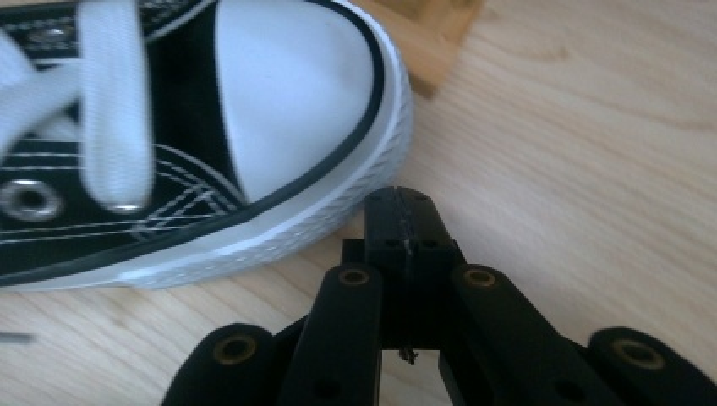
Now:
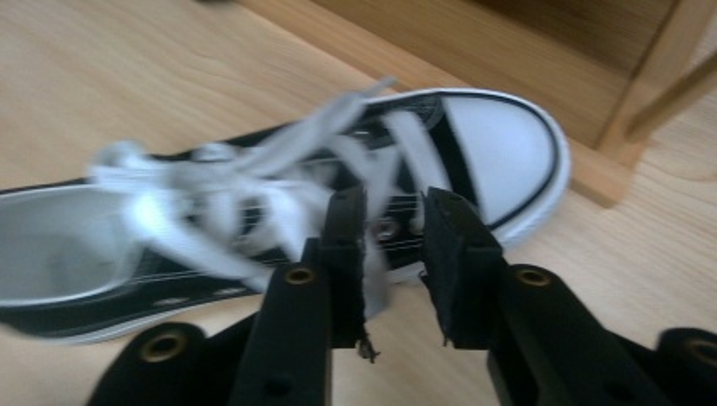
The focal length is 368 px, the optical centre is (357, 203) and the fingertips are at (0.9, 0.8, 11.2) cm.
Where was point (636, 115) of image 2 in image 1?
out of view
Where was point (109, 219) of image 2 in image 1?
out of view
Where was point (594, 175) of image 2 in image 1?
[413, 54]
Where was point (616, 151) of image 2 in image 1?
[440, 21]
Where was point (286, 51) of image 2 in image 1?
out of view
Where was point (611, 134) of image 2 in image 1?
[435, 1]
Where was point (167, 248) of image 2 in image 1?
out of view
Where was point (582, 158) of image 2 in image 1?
[399, 34]
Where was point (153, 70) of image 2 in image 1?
out of view
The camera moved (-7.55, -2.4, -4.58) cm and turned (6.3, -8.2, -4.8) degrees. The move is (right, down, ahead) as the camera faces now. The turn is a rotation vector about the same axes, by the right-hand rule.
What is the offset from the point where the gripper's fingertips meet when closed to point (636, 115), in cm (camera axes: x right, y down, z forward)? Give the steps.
In image 1: out of view, so can't triangulate
Estimated depth: about 19.1 cm
Right of the camera: about 14.7 cm
Down from the camera: about -4.6 cm
Offset = (right, down, depth) - fingertips = (14.7, -4.6, 19.1) - (0.9, 0.8, 11.2) = (13.8, -5.4, 7.9) cm
If I closed now, would that point be between the fingertips? no
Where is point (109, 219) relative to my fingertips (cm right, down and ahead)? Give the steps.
In image 1: out of view, so can't triangulate
Estimated depth: about 16.7 cm
Right of the camera = (x - centre x) * depth / focal length = (109 - 357) * 16.7 / 368 = -11.3 cm
Down from the camera = (y - centre y) * depth / focal length = (219 - 203) * 16.7 / 368 = 0.7 cm
Offset = (right, down, depth) - fingertips = (-11.3, 0.7, 16.7) - (0.9, 0.8, 11.2) = (-12.2, -0.1, 5.5) cm
If I closed now, would that point be between the fingertips? no
